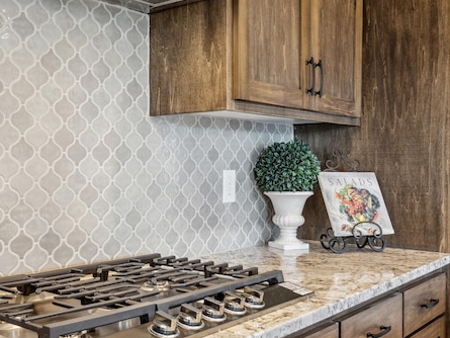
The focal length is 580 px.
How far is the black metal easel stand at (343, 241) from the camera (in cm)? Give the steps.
Edges: (319, 238), (383, 236)
True size ≈ 25.9 cm
Apparent size = √((383 - 319)² + (238 - 236)²) = 64 px
Distance = focal length × true size / apparent size = 580 × 25.9 / 64 = 234.7 cm
